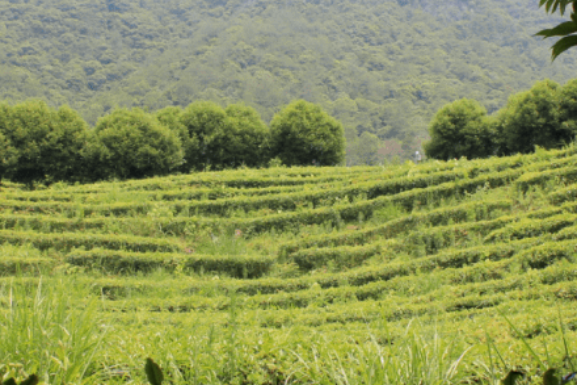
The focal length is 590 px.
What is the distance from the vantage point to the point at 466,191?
15396 mm

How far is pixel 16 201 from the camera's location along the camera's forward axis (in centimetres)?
1700

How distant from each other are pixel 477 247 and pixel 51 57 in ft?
216

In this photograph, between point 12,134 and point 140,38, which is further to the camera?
point 140,38

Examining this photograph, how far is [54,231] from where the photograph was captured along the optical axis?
50.2 ft

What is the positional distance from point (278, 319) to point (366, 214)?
689 centimetres

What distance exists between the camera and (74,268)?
495 inches

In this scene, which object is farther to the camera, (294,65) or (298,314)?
(294,65)

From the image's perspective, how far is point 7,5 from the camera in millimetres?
72570

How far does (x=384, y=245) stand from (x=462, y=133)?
15.7 meters

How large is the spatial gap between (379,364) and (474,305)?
7.04 metres

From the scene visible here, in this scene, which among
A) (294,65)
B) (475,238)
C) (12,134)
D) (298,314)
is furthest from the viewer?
(294,65)

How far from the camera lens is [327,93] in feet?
220

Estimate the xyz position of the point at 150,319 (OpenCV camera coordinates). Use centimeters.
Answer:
(-197, 180, 875)

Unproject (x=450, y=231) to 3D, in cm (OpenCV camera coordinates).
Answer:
(360, 86, 1309)

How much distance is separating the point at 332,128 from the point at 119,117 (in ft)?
33.1

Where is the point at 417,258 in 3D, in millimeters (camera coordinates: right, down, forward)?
(2695, 1350, 12363)

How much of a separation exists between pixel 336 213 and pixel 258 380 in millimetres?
11973

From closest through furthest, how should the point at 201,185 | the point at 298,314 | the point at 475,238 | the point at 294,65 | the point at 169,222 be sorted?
the point at 298,314 → the point at 475,238 → the point at 169,222 → the point at 201,185 → the point at 294,65

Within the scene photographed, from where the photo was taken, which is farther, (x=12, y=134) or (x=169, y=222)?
(x=12, y=134)

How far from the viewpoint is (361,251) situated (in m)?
13.1

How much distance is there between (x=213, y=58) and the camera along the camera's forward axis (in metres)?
70.4

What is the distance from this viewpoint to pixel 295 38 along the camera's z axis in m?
76.9
